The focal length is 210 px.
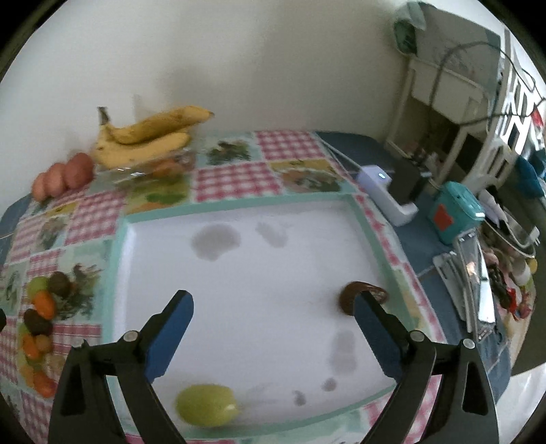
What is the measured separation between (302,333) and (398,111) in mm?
570

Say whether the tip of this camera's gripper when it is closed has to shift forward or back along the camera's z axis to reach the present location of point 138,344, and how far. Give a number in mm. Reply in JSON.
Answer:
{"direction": "back", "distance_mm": 69}

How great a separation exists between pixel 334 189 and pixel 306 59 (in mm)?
297

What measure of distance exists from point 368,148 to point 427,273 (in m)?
0.332

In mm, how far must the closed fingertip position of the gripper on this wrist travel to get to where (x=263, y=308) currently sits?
72

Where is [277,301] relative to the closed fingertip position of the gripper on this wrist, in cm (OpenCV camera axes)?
(0.5, 2.8, 6.8)

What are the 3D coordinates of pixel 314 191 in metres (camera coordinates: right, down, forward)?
(0.061, -0.063, 0.292)

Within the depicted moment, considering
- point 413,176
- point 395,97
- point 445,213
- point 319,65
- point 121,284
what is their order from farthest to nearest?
point 395,97, point 319,65, point 445,213, point 413,176, point 121,284

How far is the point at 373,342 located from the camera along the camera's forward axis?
77mm

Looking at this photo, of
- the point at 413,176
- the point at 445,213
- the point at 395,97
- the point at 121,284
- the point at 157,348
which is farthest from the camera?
the point at 395,97

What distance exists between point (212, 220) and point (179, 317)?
16.9 centimetres

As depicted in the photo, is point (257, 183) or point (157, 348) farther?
point (257, 183)

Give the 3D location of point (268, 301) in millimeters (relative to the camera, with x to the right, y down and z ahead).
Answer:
(-4, 64, 197)

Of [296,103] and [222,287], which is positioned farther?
[296,103]

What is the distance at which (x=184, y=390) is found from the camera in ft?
0.444

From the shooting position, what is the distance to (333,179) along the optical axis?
0.324 meters

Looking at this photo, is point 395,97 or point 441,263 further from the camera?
point 395,97

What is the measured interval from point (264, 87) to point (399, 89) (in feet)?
1.232

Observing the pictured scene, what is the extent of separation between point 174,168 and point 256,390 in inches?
12.42

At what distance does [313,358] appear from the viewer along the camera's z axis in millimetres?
165

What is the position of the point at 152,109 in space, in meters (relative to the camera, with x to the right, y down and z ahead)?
(-0.247, -0.258, 0.325)

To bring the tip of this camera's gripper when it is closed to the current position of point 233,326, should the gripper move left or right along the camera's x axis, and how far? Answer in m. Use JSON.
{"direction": "left", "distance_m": 0.036}

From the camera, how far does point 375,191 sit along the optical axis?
0.989 feet

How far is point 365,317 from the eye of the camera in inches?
3.47

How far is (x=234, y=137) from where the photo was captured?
40.1 centimetres

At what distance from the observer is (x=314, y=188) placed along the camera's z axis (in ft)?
0.977

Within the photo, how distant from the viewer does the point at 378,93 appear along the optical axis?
39.5cm
